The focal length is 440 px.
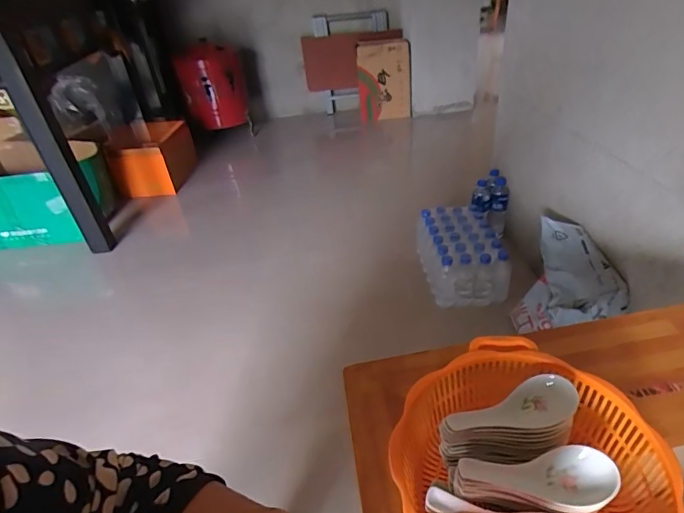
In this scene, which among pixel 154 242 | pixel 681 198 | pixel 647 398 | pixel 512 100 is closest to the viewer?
pixel 647 398

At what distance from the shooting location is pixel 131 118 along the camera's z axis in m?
2.428

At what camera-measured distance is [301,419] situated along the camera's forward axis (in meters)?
1.774

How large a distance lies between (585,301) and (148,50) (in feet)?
7.784

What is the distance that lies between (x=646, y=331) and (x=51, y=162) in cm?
193.6

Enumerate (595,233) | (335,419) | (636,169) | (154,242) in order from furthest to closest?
(154,242) > (335,419) > (595,233) > (636,169)

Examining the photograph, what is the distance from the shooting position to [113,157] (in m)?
2.120

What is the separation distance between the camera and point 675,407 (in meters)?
0.443

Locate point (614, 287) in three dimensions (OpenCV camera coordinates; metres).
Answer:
(0.625, 0.071, 0.953)

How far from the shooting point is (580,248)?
3.428 ft

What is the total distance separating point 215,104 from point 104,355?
60.11 inches

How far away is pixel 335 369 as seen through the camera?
1759 mm

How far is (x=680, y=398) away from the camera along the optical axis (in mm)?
451

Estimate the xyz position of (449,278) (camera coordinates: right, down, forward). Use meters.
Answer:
(0.325, 0.066, 1.286)

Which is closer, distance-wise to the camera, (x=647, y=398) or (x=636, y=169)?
(x=647, y=398)

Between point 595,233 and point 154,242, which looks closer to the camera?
point 595,233

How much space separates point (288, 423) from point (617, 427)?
5.160ft

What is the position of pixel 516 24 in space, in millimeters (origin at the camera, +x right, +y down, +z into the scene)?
(568, -752, 1374)

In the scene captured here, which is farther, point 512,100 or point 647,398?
point 512,100

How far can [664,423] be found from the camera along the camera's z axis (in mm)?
430

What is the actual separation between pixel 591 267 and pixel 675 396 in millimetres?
609

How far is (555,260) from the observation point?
3.495 feet

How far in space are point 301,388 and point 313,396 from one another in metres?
0.062
